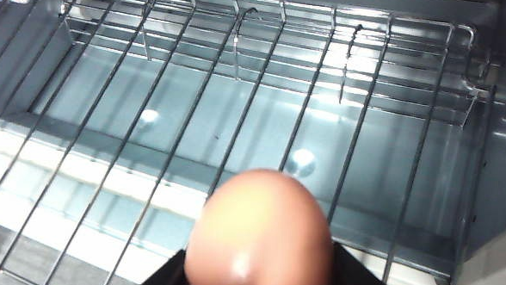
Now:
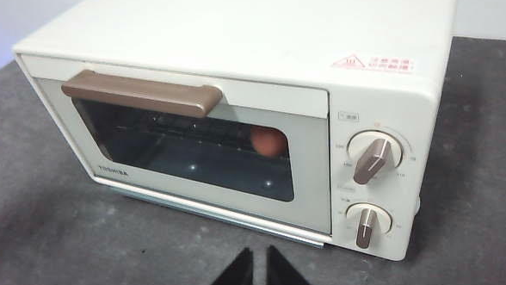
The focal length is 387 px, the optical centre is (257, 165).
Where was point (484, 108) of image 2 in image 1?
out of view
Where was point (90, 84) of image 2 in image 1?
out of view
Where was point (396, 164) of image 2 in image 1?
out of view
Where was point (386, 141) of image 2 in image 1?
out of view
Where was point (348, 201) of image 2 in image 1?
out of view
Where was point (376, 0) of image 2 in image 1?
out of view
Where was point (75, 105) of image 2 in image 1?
out of view
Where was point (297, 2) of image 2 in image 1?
out of view
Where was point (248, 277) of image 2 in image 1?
on the gripper
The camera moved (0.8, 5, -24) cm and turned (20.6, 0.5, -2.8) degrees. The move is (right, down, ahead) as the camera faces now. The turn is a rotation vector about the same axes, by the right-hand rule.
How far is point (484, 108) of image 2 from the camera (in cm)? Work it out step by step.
In image 1: out of view, so can't triangulate
Depth by eye ≈ 51.3 cm
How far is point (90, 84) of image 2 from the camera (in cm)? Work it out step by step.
In image 1: out of view, so can't triangulate
Depth by eye ≈ 31.4 cm
